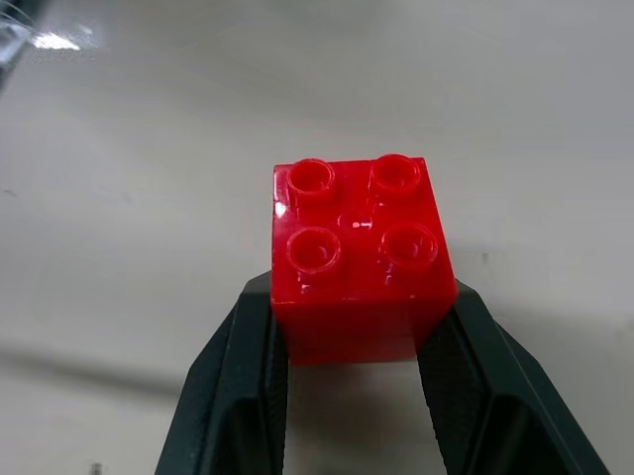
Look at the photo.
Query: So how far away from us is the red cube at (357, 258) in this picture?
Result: 70 mm
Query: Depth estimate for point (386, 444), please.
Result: 80 mm
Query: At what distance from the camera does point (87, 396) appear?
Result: 90 mm
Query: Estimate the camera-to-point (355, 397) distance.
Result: 85 mm
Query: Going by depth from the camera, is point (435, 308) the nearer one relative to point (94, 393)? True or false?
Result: true
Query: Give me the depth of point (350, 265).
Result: 70 mm
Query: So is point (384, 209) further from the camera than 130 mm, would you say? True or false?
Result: false
